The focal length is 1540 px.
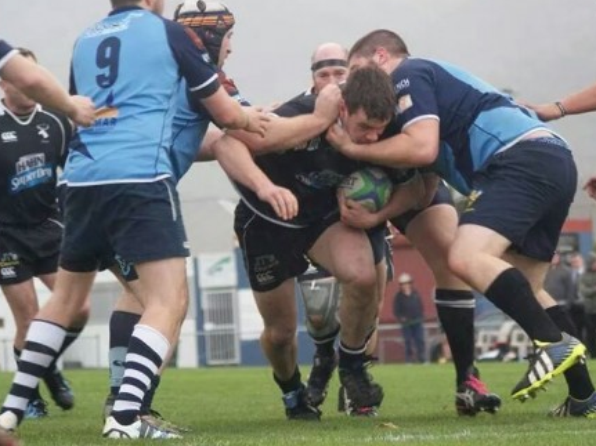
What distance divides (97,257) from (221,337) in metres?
27.4

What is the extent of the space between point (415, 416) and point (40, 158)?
3.35 m

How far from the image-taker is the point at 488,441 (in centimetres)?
671

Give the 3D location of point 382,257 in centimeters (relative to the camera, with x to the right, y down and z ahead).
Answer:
(51, 21, 919)

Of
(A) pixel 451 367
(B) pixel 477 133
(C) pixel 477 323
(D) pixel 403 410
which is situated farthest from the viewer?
(C) pixel 477 323

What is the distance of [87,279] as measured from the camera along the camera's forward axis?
8.11m

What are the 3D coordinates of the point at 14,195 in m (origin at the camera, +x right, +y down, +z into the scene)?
(-2.00, -0.20, 10.94)

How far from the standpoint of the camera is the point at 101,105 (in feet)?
24.7

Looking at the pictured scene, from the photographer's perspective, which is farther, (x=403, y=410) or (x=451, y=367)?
(x=451, y=367)

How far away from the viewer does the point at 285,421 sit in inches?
352

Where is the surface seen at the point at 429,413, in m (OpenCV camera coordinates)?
(0.81, 1.18, 9.47)

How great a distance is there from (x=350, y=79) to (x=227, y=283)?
2784 cm

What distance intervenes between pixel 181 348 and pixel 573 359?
2784cm

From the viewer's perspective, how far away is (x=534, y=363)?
7.53 meters

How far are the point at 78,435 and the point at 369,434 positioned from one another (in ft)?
5.51

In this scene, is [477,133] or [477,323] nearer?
[477,133]

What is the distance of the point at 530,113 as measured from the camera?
8.36 m

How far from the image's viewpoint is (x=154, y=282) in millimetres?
7357

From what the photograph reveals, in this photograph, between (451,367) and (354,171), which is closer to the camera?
(354,171)

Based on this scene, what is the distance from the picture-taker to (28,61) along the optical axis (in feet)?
21.6

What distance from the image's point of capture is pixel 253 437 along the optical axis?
7.55m

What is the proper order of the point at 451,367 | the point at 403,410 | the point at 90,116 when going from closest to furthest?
the point at 90,116 → the point at 403,410 → the point at 451,367

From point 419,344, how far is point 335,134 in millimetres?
20568
